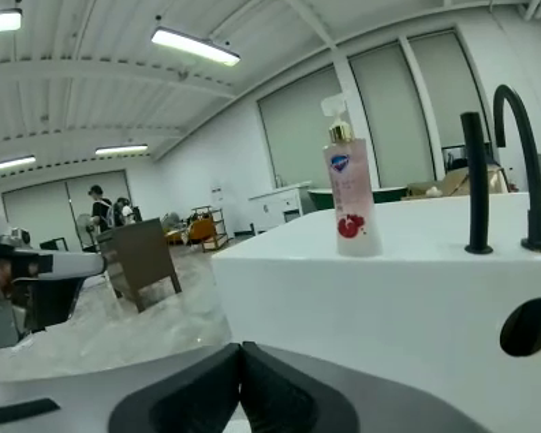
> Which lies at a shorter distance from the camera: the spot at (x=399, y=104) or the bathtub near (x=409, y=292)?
The bathtub near (x=409, y=292)
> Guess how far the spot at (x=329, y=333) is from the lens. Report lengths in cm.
40 centimetres
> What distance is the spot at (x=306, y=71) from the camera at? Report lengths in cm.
326 centimetres
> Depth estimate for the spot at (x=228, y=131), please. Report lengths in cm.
444 centimetres
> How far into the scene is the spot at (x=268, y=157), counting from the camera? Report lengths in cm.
404 centimetres
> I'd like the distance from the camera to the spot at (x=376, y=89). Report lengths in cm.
284 centimetres
